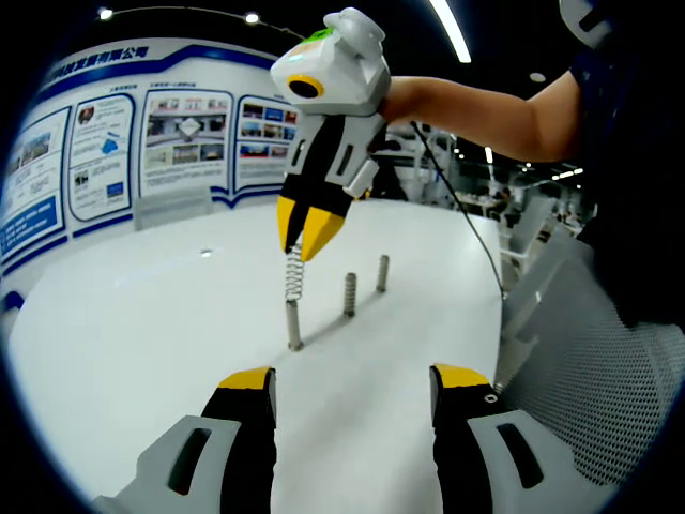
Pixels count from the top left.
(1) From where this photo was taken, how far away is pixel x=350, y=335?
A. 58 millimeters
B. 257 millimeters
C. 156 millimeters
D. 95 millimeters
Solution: B
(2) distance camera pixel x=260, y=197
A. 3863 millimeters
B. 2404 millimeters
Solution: B
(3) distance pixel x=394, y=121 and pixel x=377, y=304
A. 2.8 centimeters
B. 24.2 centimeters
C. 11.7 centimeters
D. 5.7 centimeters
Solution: B
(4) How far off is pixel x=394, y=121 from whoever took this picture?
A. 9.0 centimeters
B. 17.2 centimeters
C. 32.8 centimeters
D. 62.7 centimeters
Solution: B
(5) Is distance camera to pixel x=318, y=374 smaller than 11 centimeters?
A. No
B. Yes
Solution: A
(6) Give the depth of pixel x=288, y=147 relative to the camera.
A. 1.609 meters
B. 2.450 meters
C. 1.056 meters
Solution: B
